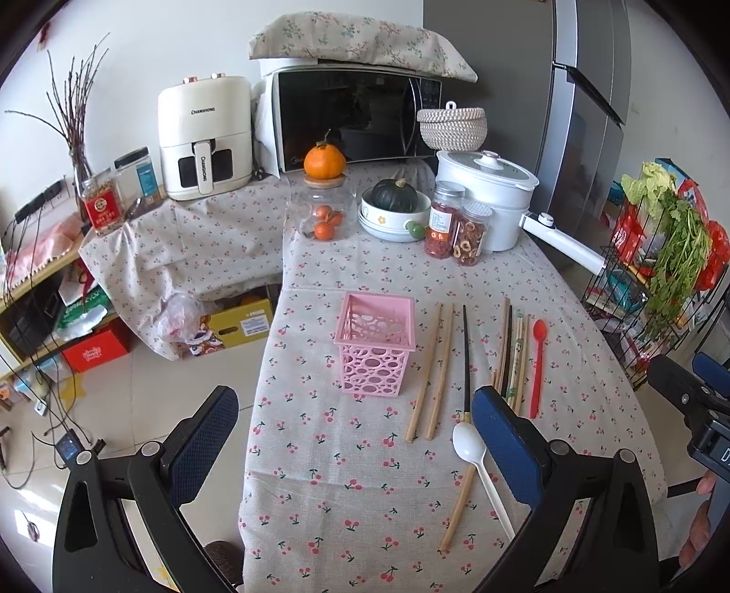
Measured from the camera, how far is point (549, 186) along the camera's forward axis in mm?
596

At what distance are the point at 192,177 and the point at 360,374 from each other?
1.874ft

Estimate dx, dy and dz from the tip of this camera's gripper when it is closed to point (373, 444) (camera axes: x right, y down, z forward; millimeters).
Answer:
(19, 116, 152)

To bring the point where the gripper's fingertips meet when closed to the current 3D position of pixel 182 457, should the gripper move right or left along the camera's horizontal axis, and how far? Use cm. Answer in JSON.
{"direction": "left", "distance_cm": 5.2}

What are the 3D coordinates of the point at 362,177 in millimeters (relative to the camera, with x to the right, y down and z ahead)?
(17, -362, 718)

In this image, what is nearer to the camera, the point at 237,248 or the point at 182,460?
the point at 182,460

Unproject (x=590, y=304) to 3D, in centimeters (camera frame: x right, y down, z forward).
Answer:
(60.0, -1.0, 53.3)

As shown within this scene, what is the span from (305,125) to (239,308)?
0.482m

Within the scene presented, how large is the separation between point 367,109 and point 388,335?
0.558 m

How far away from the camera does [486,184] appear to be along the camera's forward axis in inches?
17.94

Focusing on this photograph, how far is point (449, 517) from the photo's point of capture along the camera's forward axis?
0.216 metres

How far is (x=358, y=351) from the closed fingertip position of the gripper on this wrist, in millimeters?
146

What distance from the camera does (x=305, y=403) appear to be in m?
0.321

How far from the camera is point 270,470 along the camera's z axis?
0.253 meters

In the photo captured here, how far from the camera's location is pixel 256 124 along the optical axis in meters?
0.562

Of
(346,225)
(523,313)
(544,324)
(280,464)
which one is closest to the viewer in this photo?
(280,464)

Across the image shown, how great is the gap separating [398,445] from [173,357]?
70.0 centimetres

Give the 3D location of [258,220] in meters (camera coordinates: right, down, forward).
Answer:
(-0.249, -0.220, 0.652)

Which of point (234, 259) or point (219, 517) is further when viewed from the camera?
point (234, 259)

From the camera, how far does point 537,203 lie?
655 millimetres

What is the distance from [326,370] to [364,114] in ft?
1.949

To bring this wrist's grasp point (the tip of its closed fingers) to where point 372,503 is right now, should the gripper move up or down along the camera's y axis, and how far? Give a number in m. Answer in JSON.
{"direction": "down", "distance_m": 0.162}

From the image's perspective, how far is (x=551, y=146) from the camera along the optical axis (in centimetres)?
53.0

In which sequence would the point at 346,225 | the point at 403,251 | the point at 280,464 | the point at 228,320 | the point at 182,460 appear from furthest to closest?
the point at 228,320 → the point at 346,225 → the point at 403,251 → the point at 280,464 → the point at 182,460

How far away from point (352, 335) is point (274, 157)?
49.1cm

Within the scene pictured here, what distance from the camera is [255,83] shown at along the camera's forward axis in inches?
21.88

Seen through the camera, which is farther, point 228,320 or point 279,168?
point 228,320
